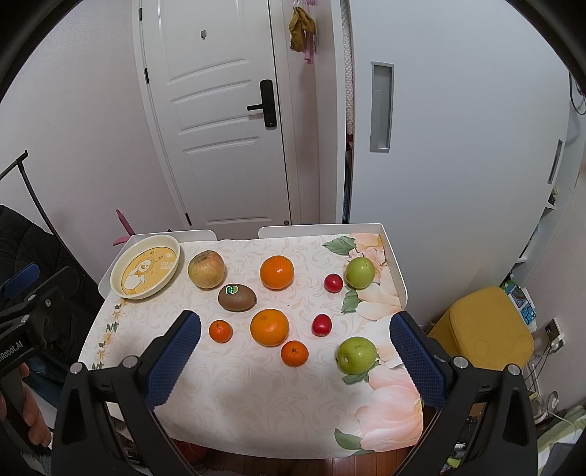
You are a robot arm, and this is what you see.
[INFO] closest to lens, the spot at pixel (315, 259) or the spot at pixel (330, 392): The spot at pixel (330, 392).
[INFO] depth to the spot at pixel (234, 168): 125.8 centimetres.
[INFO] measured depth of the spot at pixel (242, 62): 82.0 centimetres.
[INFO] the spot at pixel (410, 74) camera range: 29.4 centimetres.
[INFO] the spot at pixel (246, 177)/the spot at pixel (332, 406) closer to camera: The spot at pixel (332, 406).
